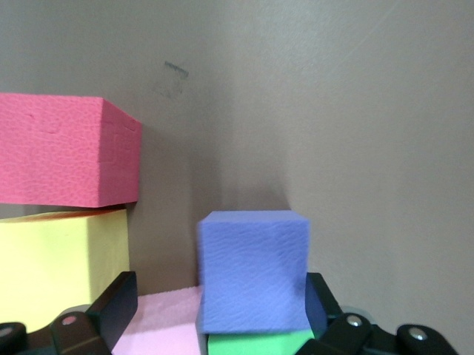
Operator: Drag the pink block @ (69, 151) horizontally toward the nearest side edge of the frame. Which of its sides is at the front, right or left?
Robot: Left.
Operator: If a line-scan sensor read this frame column by column starting from the right edge, which would it capture first, the pink block @ (69, 151) or the purple block @ (252, 251)?
Robot: The purple block.
